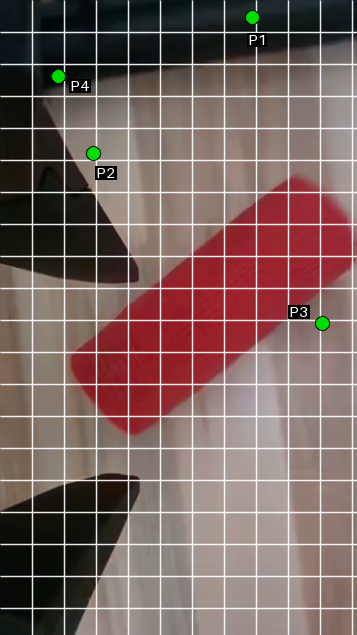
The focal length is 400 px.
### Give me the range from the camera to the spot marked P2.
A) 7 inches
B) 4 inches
A

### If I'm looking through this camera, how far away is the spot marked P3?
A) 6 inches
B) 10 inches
A

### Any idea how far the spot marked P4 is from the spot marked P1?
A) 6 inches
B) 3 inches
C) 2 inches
B

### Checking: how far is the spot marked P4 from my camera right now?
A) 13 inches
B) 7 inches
B

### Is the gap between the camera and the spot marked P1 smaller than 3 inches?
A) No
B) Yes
A

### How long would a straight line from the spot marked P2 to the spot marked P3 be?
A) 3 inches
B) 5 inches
B

